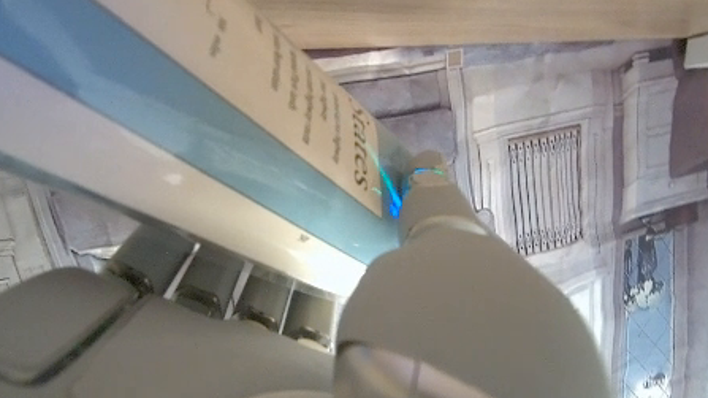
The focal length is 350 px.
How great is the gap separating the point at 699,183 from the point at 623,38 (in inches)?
12.60

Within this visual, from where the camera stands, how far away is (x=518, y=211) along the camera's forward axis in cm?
65.4

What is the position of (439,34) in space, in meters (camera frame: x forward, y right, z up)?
(0.506, 0.107, 0.196)

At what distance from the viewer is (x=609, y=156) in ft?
2.291

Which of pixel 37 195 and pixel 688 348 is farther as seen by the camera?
pixel 688 348

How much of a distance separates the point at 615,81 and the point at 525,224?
0.267 meters

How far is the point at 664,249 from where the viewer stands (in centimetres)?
75.3

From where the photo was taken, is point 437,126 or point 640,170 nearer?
point 437,126

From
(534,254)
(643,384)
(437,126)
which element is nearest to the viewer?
(437,126)

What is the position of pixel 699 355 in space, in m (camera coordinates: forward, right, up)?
(0.803, 0.710, -0.308)

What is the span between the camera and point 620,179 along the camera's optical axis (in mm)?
710

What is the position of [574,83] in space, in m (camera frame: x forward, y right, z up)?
(0.664, 0.360, 0.172)

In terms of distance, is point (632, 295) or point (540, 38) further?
point (632, 295)

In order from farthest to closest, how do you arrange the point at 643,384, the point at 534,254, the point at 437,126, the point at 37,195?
the point at 643,384
the point at 534,254
the point at 437,126
the point at 37,195

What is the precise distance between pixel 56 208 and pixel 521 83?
705 mm

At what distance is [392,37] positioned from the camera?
495 millimetres

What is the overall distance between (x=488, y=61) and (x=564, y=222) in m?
0.299

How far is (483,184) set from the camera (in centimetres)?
62.9

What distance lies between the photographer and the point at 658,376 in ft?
2.546

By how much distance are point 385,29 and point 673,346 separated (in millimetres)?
834

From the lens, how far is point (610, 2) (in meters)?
0.458

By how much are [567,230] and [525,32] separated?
332 mm

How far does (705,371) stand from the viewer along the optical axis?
81.2 cm
